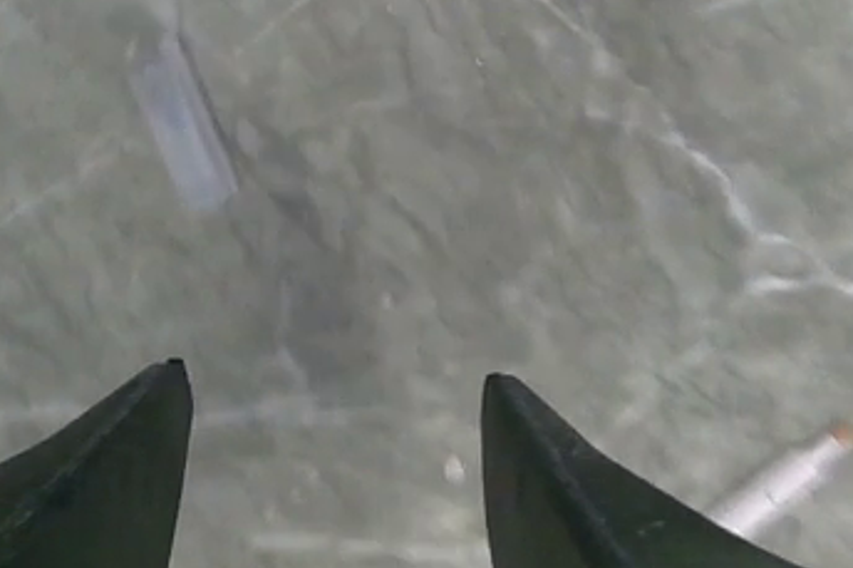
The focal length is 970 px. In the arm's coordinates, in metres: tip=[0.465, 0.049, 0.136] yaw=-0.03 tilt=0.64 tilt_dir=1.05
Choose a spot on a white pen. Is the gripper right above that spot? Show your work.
White pen: pixel (799, 474)
Going straight down, the gripper lands at: (205, 207)
Gap right in the picture ≈ 0.211 m
Gap up in the picture ≈ -0.116 m
Picture right, in the arm's axes = (cos(yaw), sin(yaw)) = (cos(-0.03), sin(-0.03)) = (1.000, -0.030)
Picture up, in the arm's axes = (-sin(yaw), cos(yaw)) = (0.030, 1.000)
Move = gap right · picture right + gap up · picture up = 0.211 · (1.000, -0.030) + (-0.116) · (0.030, 1.000) = (0.208, -0.122) m
Target = tip + move = (0.465, 0.049) + (0.208, -0.122) = (0.673, -0.073) m
Length of the move = √(0.208² + (-0.122)²) = 0.241 m
Lined up (within 0.02 m)? 0.241 ≥ 0.02, so no
